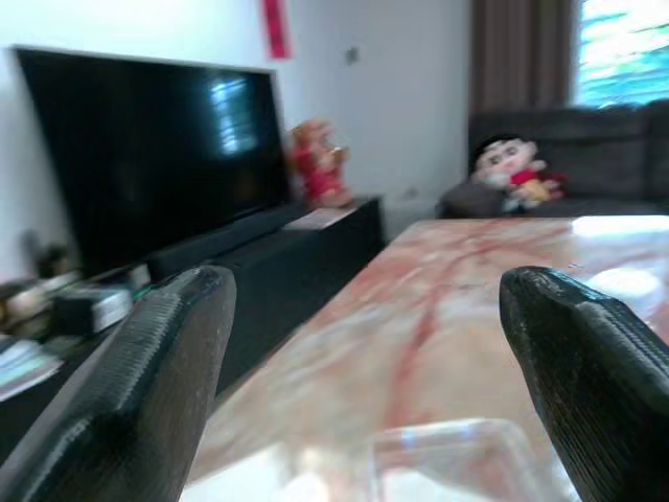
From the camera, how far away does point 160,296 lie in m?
0.074

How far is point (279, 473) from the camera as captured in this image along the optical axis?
26.1 cm

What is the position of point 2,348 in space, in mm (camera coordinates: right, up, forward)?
(-656, -201, 828)

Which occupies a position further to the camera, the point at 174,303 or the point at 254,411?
the point at 254,411

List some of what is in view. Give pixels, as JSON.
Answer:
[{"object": "low black cabinet", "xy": [283, 252]}]

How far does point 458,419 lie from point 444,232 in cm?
57.2

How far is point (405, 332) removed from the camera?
48.1cm

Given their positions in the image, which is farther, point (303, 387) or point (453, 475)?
point (303, 387)

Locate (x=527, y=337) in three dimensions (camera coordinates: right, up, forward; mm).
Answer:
(40, -19, 87)

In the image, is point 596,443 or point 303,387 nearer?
point 596,443

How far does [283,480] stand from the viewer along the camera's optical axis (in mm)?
256

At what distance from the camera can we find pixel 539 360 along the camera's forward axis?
3.24 inches

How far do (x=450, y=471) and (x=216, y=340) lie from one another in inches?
10.01

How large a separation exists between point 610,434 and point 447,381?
13.40 inches

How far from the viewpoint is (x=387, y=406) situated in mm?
361

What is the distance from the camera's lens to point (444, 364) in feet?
1.345

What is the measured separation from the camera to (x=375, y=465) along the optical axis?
0.965 feet

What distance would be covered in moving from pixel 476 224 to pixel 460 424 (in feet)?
2.050
